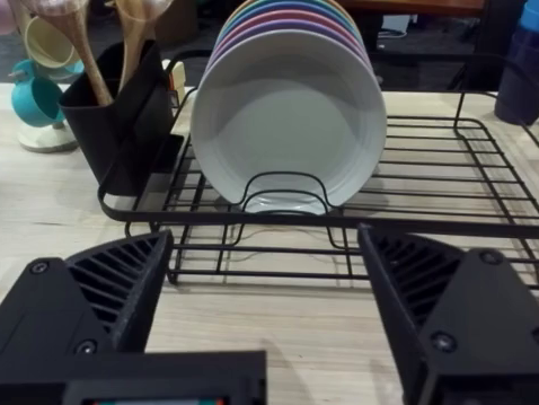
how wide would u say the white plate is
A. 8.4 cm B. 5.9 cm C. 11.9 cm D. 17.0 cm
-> D
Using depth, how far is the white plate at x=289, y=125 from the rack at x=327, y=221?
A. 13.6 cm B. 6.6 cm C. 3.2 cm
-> A
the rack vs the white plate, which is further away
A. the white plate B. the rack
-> A
